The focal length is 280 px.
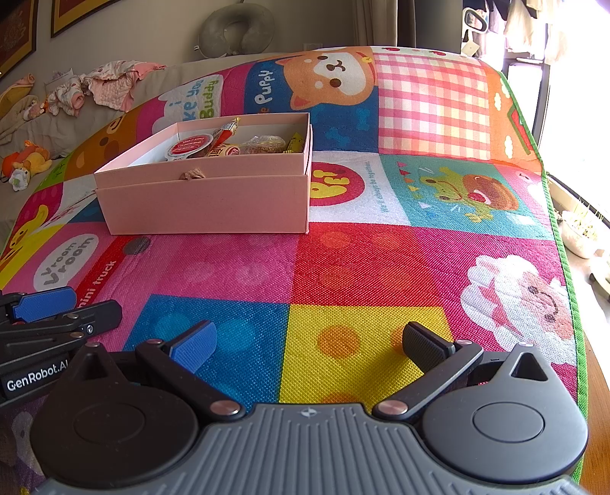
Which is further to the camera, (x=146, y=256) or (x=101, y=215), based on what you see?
(x=101, y=215)

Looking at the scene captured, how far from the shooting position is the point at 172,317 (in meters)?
0.16

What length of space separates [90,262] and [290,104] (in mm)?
332

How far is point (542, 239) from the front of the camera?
0.801ft

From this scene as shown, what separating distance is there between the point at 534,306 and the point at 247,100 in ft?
1.43

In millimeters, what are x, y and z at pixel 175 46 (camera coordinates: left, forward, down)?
(614, 927, -949)

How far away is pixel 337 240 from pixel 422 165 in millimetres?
222

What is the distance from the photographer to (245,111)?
38.1 cm

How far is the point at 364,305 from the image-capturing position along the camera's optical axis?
17.7 cm

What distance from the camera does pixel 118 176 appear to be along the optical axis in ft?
0.66

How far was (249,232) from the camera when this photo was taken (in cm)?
23.3

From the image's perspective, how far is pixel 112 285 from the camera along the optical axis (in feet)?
0.59

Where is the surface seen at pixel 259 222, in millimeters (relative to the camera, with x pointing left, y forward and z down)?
(42, 227, -27)

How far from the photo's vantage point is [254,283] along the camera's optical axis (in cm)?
19.0

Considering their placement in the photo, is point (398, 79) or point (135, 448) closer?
point (135, 448)

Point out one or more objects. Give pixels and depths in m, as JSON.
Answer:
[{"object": "red sachet", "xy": [225, 133], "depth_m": 0.308}]

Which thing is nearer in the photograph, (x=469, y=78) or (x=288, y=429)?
(x=288, y=429)

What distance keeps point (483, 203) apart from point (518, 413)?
1.052ft
